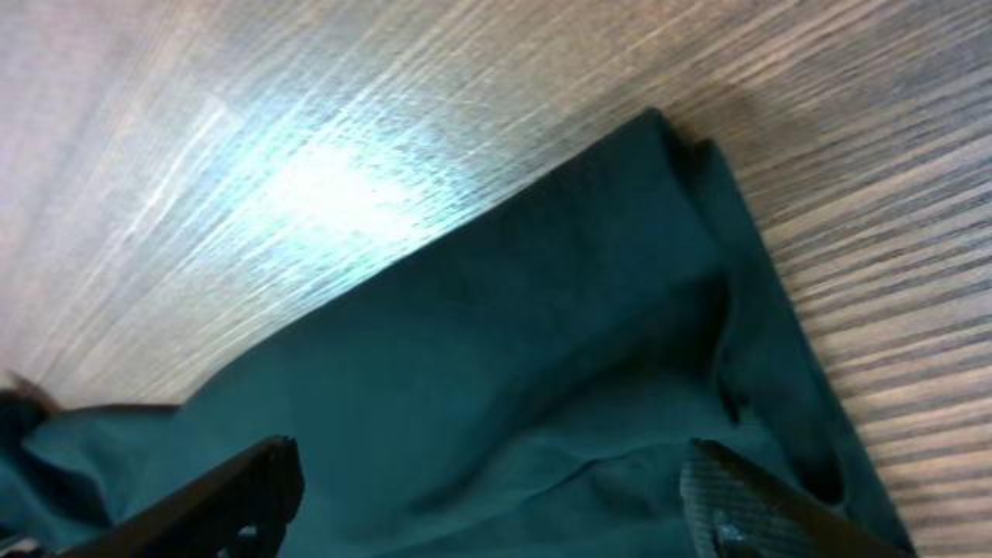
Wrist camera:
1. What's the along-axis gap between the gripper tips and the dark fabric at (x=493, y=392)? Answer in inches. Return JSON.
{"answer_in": 2.8}
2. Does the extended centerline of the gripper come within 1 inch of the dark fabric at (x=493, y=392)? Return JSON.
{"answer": false}
